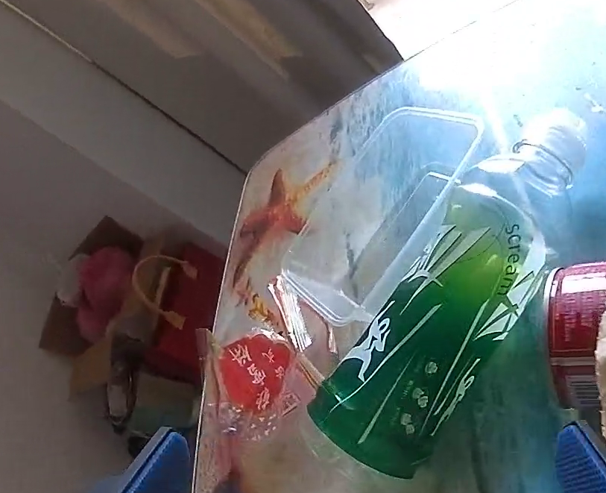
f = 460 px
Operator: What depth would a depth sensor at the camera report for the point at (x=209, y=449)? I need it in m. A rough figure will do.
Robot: roughly 0.38 m
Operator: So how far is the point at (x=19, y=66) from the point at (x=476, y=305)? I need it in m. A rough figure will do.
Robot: roughly 1.24 m
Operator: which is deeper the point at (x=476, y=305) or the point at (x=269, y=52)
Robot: the point at (x=269, y=52)
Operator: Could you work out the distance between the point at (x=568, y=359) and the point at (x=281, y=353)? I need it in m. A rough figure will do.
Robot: roughly 0.21 m
